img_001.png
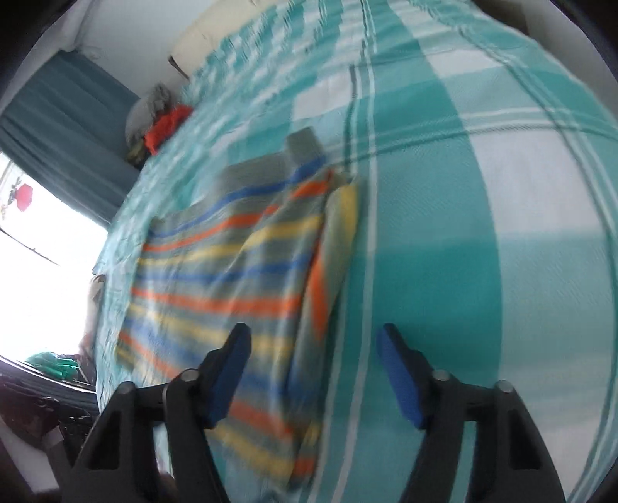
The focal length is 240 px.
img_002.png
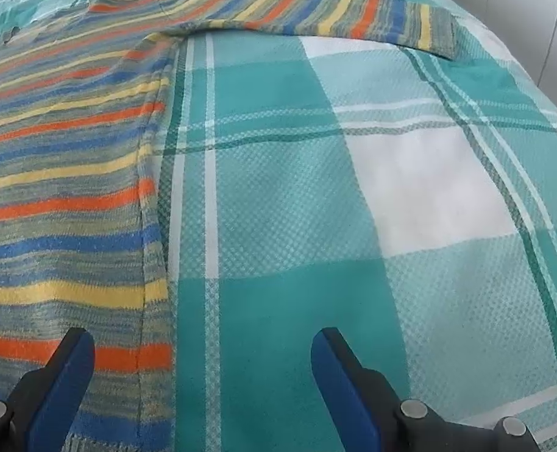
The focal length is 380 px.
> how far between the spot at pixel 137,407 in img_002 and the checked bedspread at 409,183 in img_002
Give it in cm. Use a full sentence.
The actual distance between the spot at pixel 137,407 in img_002 and the checked bedspread at 409,183 in img_002 is close to 16.0 centimetres.
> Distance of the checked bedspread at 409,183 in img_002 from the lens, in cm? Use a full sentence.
The distance from the camera to the checked bedspread at 409,183 in img_002 comes out to 18.3 centimetres.
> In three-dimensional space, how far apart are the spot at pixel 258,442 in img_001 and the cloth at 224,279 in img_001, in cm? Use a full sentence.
A straight line from the spot at pixel 258,442 in img_001 to the cloth at 224,279 in img_001 would be 13.3 centimetres long.
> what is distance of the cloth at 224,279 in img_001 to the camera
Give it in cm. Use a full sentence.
Along the camera's viewing axis, the cloth at 224,279 in img_001 is 19.2 centimetres out.
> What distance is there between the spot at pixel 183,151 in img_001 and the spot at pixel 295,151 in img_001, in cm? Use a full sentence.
From the spot at pixel 183,151 in img_001 to the spot at pixel 295,151 in img_001 it is 58.2 centimetres.
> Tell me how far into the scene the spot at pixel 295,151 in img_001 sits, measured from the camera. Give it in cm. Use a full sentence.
The distance from the camera to the spot at pixel 295,151 in img_001 is 17.5 centimetres.
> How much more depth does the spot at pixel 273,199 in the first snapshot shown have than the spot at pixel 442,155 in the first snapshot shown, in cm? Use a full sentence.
The front-to-back separation from the spot at pixel 442,155 in the first snapshot shown back to the spot at pixel 273,199 in the first snapshot shown is 6.2 centimetres.
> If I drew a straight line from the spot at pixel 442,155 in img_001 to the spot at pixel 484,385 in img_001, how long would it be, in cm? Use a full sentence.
In the real scene, the spot at pixel 442,155 in img_001 and the spot at pixel 484,385 in img_001 are separated by 13.3 centimetres, point to point.
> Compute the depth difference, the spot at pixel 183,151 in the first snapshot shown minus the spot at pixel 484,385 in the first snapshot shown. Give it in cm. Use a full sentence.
From the camera, the spot at pixel 183,151 in the first snapshot shown is more distant than the spot at pixel 484,385 in the first snapshot shown by 48.6 centimetres.
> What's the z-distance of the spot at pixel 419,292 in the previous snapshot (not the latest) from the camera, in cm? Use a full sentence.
Seen from the camera, the spot at pixel 419,292 in the previous snapshot (not the latest) lies at a depth of 11.1 centimetres.
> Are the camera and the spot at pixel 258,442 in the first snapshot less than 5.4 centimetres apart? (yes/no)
no
